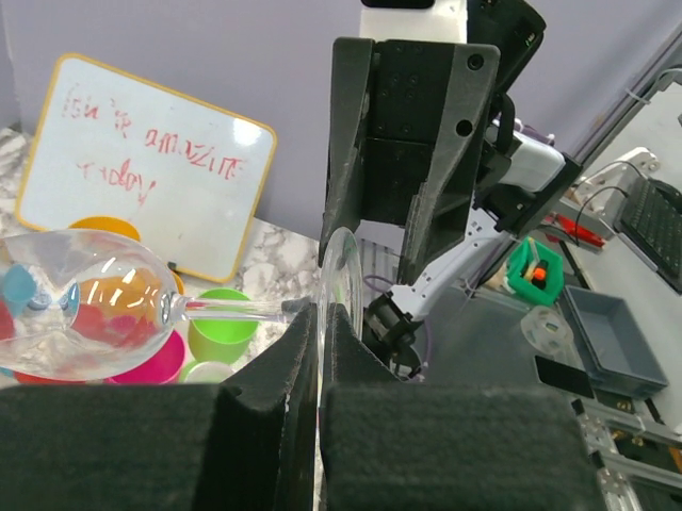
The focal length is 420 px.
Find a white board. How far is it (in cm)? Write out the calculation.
Location: (141, 153)
Opposite edges: (37, 136), (256, 200)
Span in pixels = √((256 − 37)² + (200 − 136)²) = 228 px
True span ≈ 34.8 cm
Distance = focal length × true span ÷ span in pixels = 420 × 34.8 ÷ 228 = 64.1 cm
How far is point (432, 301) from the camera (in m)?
0.65
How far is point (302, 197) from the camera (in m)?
0.93
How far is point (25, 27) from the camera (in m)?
0.73
